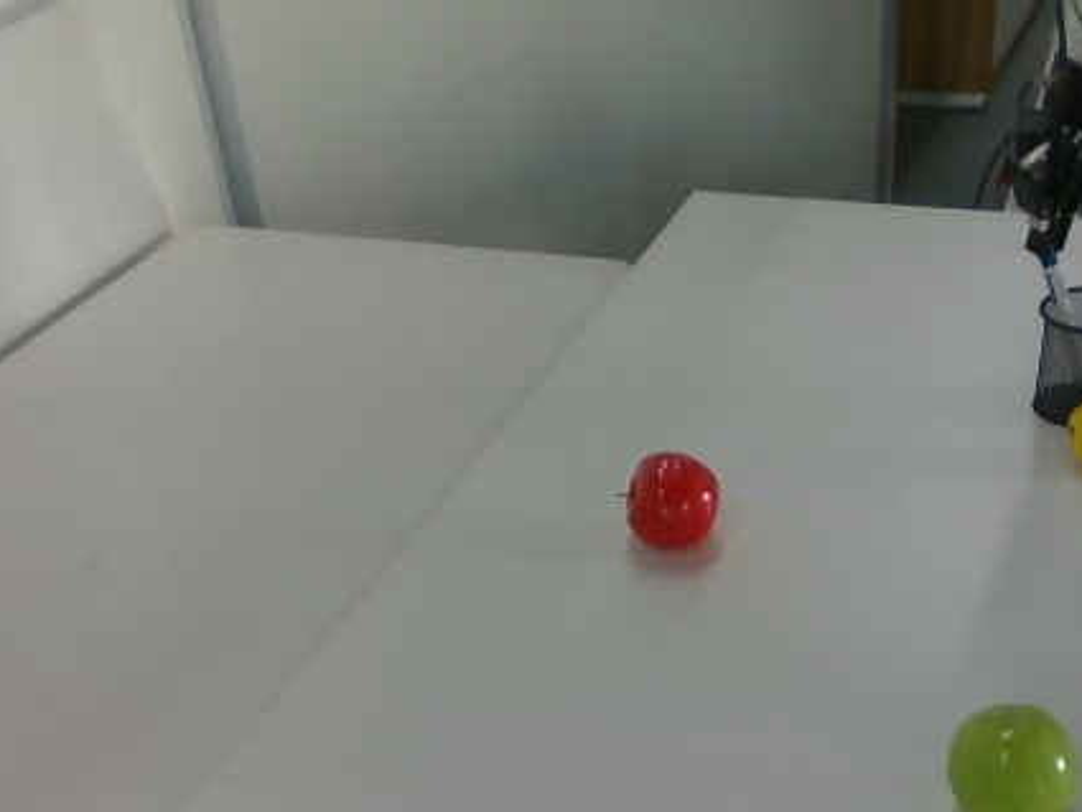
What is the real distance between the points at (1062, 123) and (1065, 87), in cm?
2.9
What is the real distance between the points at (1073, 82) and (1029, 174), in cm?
7.8
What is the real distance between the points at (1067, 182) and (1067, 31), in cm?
12.9
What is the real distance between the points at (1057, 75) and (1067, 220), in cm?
14.1
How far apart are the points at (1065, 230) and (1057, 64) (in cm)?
15.7
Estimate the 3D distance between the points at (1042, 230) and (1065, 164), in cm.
6.5
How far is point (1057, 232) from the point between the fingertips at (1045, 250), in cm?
1.9
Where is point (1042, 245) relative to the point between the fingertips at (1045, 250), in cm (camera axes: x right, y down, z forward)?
-0.7, 0.0, -1.8
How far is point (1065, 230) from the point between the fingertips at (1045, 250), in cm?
2.5
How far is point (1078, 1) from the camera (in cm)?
112.1
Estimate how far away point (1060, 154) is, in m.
1.303
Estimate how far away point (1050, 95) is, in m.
1.290
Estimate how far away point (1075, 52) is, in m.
1.244
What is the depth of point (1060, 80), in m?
1.273
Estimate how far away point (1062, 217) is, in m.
1.377
